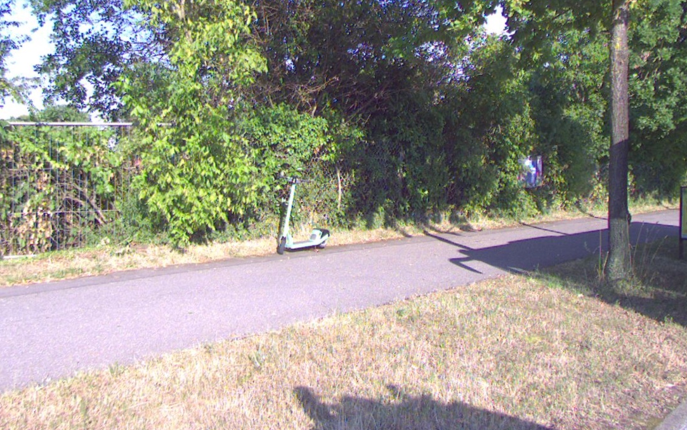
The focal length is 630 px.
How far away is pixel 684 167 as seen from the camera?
31.3 m

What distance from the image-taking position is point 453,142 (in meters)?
15.5

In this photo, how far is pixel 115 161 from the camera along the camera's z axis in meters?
8.48

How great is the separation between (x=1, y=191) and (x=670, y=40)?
1508 cm

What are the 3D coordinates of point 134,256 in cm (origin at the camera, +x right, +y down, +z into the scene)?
(-277, 53, 809)

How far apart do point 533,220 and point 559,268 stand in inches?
313

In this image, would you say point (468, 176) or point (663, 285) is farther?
point (468, 176)

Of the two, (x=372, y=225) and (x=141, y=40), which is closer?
(x=141, y=40)

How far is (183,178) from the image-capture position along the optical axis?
7.93 m

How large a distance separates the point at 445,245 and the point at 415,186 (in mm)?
2677

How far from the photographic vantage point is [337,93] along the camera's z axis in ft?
40.2

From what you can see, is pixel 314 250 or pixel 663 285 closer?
pixel 663 285

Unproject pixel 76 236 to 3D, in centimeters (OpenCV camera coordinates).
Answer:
(-402, 32, 910)

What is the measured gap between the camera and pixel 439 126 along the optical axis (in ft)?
47.6

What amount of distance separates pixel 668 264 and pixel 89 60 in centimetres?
962

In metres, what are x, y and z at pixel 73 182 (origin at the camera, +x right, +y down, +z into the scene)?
(-3.99, -0.45, 8.89)

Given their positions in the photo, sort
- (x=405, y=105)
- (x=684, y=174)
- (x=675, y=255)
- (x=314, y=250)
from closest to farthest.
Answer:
(x=314, y=250) → (x=675, y=255) → (x=405, y=105) → (x=684, y=174)

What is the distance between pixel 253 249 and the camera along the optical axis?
373 inches

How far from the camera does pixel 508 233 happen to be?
14093 millimetres

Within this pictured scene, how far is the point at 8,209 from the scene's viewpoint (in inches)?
357

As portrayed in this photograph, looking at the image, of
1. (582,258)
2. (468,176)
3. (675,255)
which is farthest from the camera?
(468,176)

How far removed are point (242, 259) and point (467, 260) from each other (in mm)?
3454

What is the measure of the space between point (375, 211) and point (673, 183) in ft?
76.4
